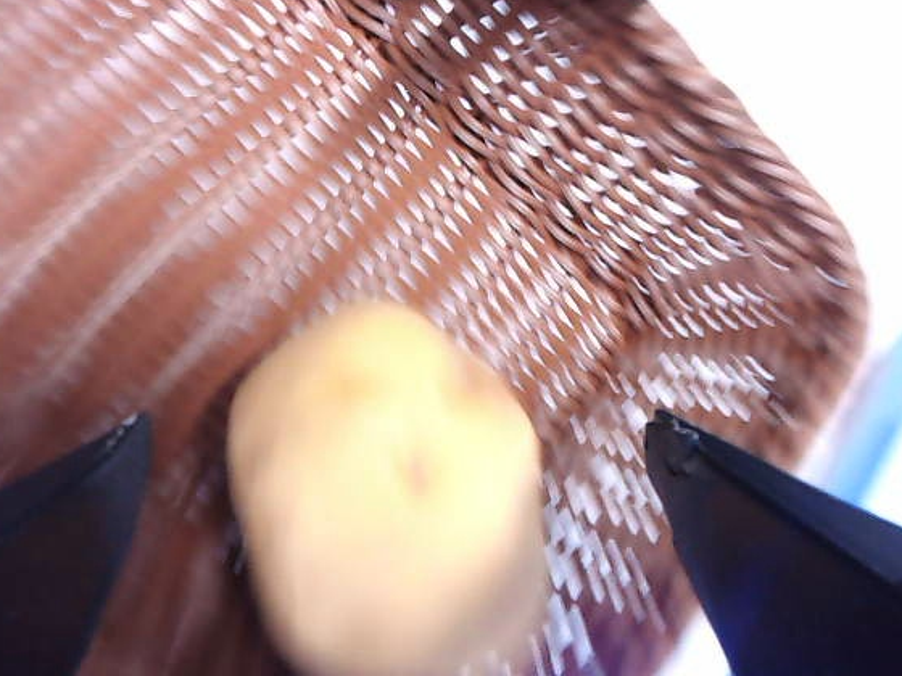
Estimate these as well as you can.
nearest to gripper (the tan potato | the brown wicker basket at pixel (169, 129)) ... The tan potato
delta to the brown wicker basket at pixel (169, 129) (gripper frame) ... 2.4 inches to the left, 1.7 inches up, 3.6 inches forward
